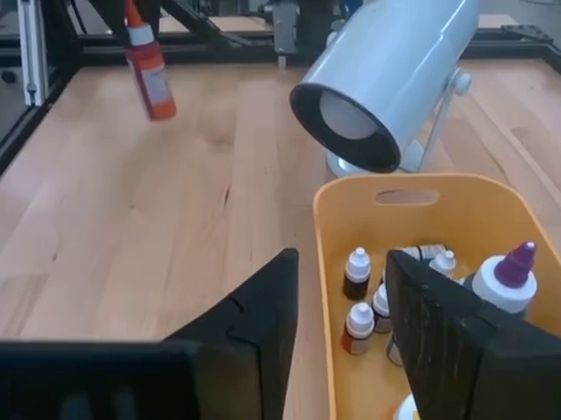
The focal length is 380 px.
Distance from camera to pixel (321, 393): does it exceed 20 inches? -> No
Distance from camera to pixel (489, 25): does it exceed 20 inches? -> Yes
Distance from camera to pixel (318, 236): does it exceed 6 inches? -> Yes
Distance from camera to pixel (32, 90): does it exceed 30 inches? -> No
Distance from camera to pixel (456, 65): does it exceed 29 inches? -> No
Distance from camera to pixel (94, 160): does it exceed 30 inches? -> No
